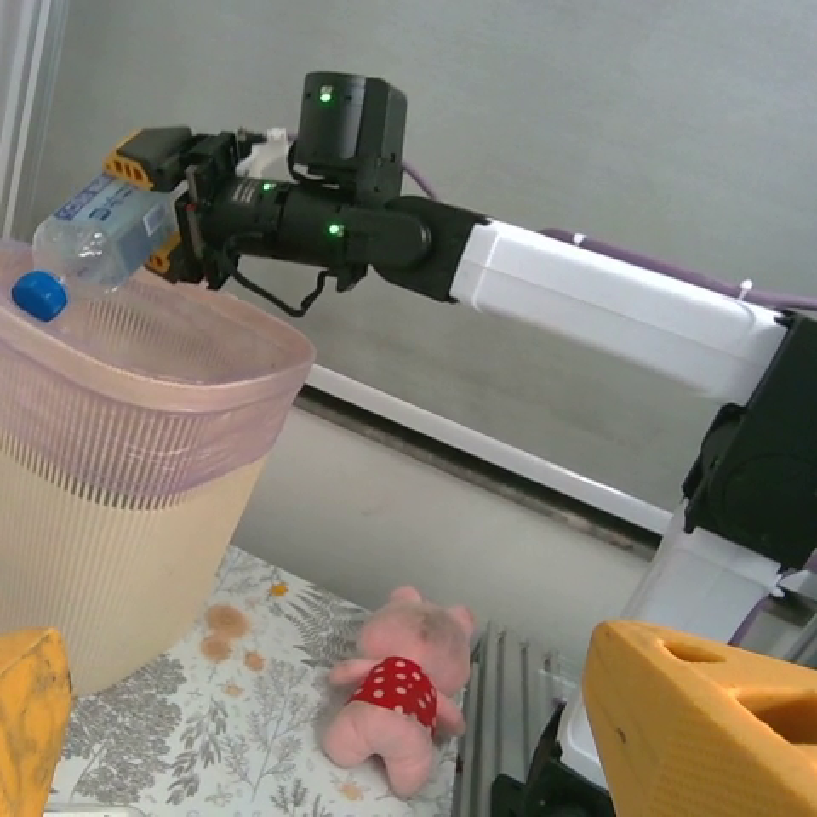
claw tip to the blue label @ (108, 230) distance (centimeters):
41.9
